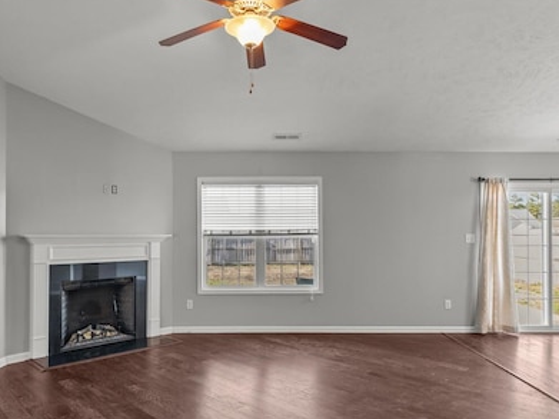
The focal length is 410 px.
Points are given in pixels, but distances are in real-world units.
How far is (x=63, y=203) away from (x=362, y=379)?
3.70 metres

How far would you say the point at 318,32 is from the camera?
223 centimetres

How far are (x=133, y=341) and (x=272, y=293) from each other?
1920 millimetres

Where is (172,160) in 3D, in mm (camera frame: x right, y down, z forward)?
(-1514, -673, 5765)

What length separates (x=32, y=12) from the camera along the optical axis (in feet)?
10.4

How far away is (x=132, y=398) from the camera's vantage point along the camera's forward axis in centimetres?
324

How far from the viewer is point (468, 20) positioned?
10.7ft

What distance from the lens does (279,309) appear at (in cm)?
573

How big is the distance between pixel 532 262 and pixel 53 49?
6399 mm

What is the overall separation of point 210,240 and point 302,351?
6.63ft

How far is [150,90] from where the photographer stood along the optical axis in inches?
165

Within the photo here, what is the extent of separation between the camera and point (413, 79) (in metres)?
4.05

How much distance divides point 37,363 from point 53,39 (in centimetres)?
313

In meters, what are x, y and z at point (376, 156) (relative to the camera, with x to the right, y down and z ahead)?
(1.36, -0.74, 5.94)

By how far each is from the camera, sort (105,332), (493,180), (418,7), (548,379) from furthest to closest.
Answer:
(493,180) → (105,332) → (548,379) → (418,7)

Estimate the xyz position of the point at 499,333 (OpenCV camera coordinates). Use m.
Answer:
(2.97, 1.69, 5.65)

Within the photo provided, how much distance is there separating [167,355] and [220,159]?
8.95ft

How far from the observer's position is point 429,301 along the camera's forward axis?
5803mm

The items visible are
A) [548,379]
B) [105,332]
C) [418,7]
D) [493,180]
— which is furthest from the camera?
[493,180]

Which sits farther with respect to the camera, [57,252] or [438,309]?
[438,309]

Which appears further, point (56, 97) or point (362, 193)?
point (362, 193)

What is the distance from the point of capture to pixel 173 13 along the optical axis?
3.13 m

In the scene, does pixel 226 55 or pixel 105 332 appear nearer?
pixel 226 55
